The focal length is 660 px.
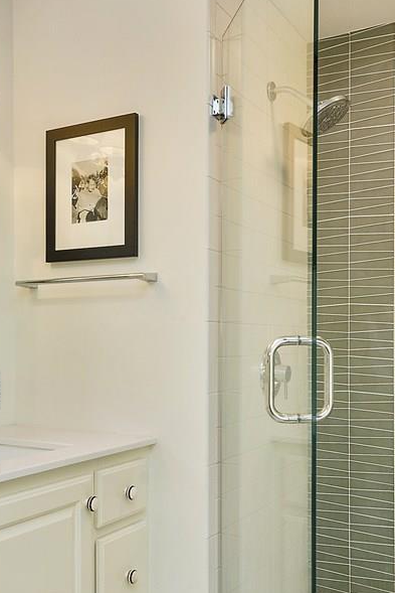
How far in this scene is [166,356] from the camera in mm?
2048

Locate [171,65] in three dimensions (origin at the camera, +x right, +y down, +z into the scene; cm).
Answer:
(-8, -71, 210)

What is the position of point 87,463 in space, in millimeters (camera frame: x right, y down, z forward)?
(-299, 455, 1760)

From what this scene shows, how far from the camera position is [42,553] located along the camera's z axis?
5.17ft

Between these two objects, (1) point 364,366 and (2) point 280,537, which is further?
(1) point 364,366

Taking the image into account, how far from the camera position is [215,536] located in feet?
6.44

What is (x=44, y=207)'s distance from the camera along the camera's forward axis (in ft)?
7.63

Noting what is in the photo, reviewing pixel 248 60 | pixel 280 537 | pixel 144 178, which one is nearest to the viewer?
pixel 280 537

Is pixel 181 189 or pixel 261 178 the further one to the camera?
pixel 181 189

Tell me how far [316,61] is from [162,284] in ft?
3.04

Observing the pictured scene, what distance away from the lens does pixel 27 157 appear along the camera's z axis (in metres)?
2.37

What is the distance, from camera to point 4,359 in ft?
7.55

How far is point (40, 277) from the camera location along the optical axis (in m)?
2.33

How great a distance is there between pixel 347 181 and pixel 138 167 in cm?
84

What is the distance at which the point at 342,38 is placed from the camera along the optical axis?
224 centimetres

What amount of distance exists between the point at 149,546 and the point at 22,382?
0.74 m

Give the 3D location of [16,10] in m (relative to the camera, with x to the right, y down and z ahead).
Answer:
(-0.65, -1.03, 2.43)

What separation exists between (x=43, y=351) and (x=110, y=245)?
459mm

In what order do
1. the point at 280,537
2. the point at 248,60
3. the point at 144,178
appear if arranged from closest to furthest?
1. the point at 280,537
2. the point at 248,60
3. the point at 144,178

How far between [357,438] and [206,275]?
958mm

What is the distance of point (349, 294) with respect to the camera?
251cm

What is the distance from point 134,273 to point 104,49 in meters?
0.75
